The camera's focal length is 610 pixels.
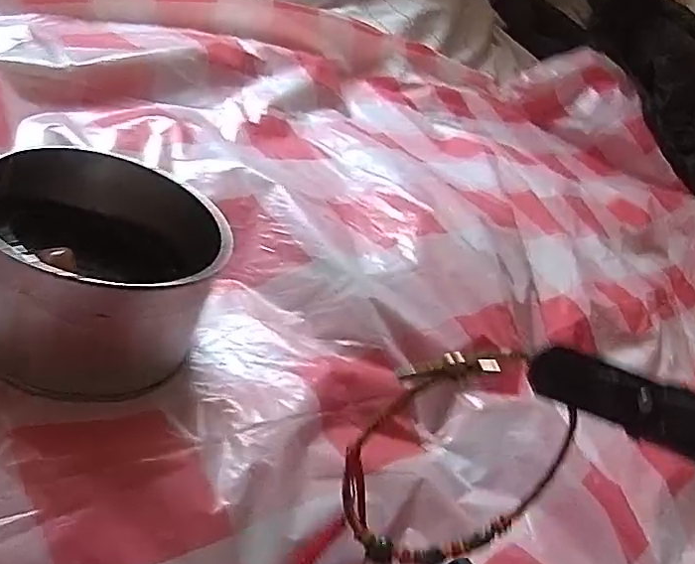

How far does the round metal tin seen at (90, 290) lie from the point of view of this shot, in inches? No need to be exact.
7

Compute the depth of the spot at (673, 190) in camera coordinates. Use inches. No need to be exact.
30

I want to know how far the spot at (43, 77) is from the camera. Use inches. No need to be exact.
12

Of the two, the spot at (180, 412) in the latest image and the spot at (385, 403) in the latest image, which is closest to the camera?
spot at (180, 412) in the latest image

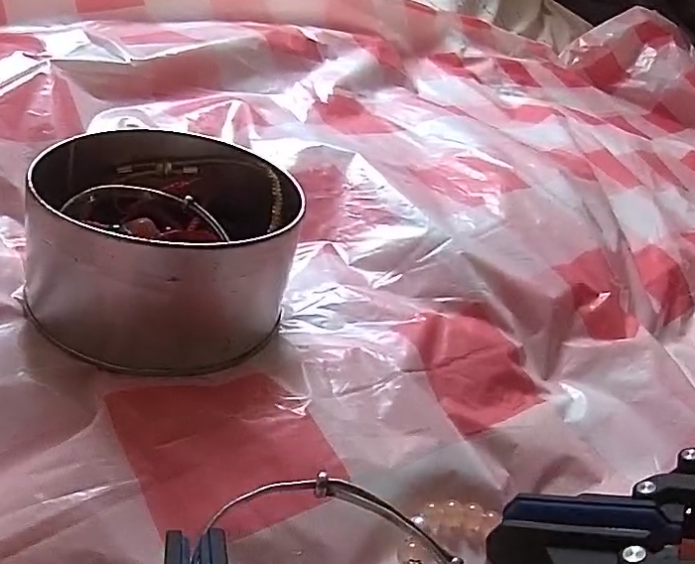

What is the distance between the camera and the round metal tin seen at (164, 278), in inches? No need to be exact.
7

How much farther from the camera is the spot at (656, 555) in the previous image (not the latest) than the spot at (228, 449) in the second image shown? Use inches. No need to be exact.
5

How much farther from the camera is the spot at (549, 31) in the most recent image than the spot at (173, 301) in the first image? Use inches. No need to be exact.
27

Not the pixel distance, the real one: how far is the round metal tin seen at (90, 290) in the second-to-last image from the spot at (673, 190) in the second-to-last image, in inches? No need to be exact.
32

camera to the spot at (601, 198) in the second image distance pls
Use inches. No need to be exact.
15

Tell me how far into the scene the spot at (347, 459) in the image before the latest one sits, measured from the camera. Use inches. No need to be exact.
9

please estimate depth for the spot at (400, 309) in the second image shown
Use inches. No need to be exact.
10

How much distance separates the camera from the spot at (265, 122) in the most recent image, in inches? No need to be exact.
14

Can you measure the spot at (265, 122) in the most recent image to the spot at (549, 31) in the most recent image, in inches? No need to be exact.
28

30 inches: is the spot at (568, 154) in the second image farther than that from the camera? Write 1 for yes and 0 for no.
0

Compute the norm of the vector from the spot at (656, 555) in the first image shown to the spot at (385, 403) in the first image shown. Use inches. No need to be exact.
7

